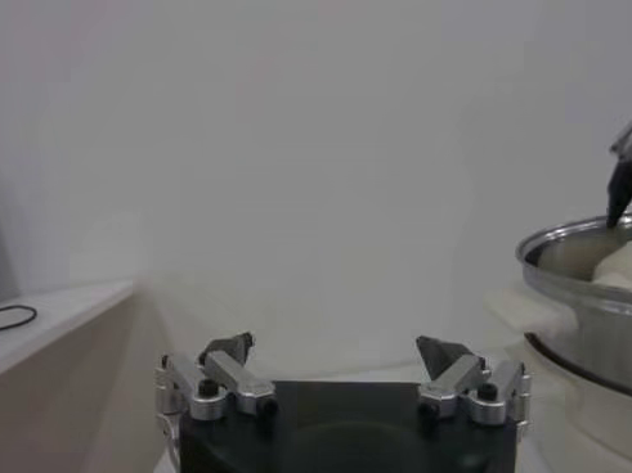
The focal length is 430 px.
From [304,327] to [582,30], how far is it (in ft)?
1.909

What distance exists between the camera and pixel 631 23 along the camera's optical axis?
57.4 cm

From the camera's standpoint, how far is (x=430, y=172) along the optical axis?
62.4 centimetres

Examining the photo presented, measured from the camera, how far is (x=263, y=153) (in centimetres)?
64.4

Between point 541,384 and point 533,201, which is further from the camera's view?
point 533,201

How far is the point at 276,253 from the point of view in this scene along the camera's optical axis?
66.1cm

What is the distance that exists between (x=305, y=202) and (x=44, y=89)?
45.1 centimetres

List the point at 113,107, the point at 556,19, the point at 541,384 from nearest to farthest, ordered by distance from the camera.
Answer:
the point at 541,384
the point at 556,19
the point at 113,107

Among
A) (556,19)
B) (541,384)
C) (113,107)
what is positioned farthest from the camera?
(113,107)

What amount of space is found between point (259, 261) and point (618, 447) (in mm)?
492

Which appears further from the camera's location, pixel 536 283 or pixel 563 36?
pixel 563 36

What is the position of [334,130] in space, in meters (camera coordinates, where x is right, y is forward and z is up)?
(0.027, 0.629, 0.156)

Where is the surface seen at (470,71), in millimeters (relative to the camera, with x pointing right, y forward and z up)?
(219, 601, 234)

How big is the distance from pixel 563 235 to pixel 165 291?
1.869 ft

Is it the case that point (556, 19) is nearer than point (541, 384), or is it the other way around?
point (541, 384)

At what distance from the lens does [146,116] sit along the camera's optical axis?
0.657 metres

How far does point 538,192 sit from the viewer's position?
0.613 meters

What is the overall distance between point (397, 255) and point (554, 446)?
0.335 metres

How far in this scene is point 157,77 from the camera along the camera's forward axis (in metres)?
0.648

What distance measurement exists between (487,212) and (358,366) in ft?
1.006

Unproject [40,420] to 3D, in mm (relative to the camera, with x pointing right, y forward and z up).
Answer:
(-492, 748, -329)

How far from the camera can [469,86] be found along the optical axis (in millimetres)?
604

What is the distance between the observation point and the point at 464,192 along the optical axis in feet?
2.042
